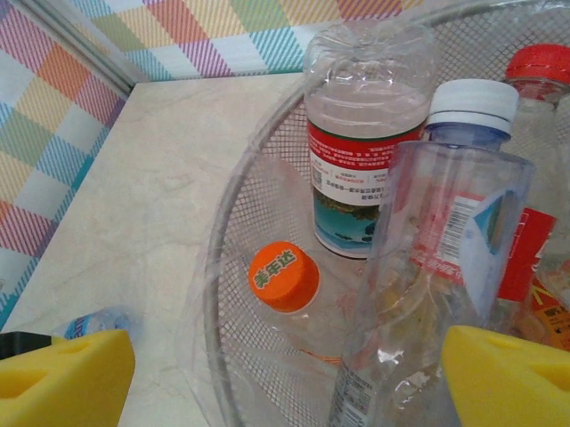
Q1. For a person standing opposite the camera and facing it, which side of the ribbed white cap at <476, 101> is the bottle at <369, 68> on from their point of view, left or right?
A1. Right

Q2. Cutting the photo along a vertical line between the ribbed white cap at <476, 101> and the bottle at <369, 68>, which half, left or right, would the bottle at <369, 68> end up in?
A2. Left

